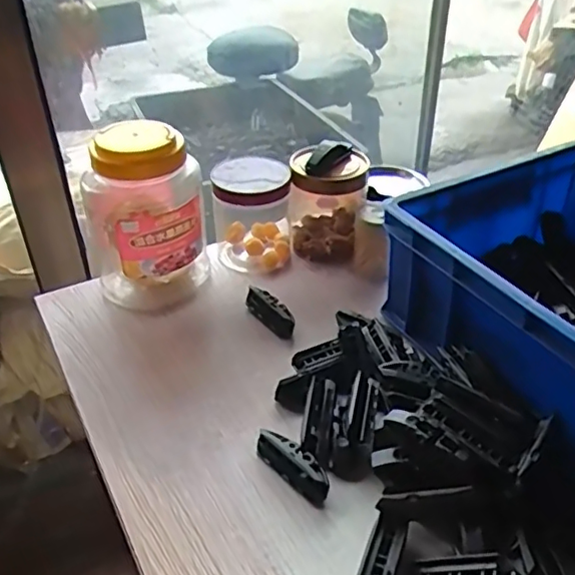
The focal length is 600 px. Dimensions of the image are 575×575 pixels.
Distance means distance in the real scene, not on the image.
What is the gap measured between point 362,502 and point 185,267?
29.6 cm

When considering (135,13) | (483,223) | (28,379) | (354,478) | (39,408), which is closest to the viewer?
(354,478)

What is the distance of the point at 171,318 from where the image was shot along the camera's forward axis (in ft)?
1.939

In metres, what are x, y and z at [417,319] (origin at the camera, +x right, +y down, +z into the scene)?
(0.118, 0.029, 0.547)

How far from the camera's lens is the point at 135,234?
550 millimetres

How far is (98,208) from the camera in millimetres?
555

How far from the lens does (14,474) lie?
1229 millimetres

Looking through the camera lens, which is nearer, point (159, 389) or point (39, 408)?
point (159, 389)

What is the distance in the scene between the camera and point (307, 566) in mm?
398

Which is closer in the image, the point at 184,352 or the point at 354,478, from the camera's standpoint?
the point at 354,478

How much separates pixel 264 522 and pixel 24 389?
0.817 m

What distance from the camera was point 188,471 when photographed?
0.457 m

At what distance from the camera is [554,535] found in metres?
0.406

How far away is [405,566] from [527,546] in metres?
0.079

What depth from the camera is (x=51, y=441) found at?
1.262 m

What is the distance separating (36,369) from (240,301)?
0.628m

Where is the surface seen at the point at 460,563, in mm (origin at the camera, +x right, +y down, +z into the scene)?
(106, 169, 367)

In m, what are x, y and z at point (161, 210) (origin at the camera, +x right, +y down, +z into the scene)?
(-0.117, -0.071, 0.558)

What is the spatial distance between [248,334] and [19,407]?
0.813 meters

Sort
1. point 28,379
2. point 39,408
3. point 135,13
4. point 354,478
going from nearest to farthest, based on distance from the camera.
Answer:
1. point 354,478
2. point 135,13
3. point 28,379
4. point 39,408

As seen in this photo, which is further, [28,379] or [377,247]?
[28,379]

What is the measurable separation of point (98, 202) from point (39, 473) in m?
0.907

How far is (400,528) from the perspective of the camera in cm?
40.3
